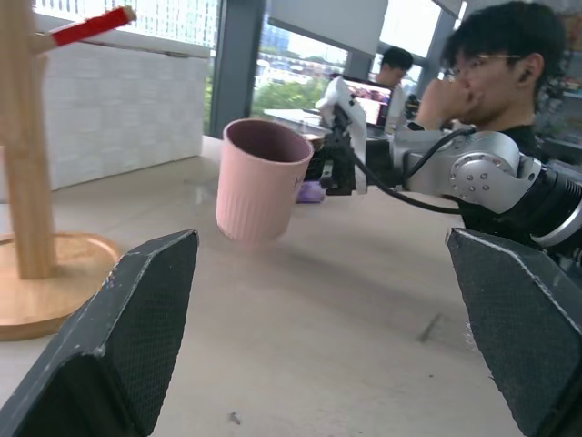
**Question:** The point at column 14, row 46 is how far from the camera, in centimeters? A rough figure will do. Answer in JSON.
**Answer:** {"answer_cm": 20}

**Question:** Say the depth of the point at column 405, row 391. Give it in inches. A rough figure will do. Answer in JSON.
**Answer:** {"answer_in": 9}

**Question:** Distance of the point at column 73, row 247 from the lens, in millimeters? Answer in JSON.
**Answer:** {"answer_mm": 312}

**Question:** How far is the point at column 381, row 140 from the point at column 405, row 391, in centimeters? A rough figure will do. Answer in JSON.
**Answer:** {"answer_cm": 25}

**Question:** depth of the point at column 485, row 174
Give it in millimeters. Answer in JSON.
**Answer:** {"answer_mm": 329}

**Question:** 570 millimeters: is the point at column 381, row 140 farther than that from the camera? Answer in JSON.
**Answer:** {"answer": false}

